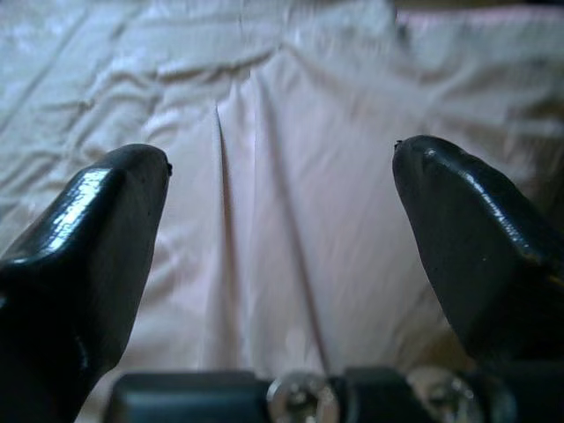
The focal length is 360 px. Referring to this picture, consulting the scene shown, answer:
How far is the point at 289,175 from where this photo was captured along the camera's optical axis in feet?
0.853

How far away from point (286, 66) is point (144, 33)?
0.423m

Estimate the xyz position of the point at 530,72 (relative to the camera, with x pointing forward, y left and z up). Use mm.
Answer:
(264, -185, 100)

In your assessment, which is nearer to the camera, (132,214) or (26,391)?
(26,391)

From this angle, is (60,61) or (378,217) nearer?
(378,217)

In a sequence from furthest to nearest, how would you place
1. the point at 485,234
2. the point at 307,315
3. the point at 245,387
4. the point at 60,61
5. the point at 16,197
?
the point at 60,61, the point at 16,197, the point at 307,315, the point at 485,234, the point at 245,387

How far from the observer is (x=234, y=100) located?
36.1 centimetres

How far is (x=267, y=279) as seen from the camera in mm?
208

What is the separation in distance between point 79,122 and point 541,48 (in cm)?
56.4

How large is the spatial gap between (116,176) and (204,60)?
0.551 m

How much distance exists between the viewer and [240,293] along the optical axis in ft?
0.678

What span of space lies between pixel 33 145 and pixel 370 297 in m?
0.540

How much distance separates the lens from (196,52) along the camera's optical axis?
0.581m

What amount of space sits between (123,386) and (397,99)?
28.3 cm

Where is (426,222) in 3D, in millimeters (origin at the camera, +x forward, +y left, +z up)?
(84, -34, -4)

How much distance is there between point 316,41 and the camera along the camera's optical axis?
370mm

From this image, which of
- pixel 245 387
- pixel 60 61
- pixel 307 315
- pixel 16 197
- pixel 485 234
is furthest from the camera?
pixel 60 61

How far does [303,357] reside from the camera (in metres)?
0.176

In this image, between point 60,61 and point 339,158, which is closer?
point 339,158

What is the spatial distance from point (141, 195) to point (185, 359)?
0.458 feet

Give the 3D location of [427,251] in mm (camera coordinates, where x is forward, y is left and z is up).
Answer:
(85, -35, -11)

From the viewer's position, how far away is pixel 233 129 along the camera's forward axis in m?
0.323

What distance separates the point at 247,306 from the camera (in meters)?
0.200
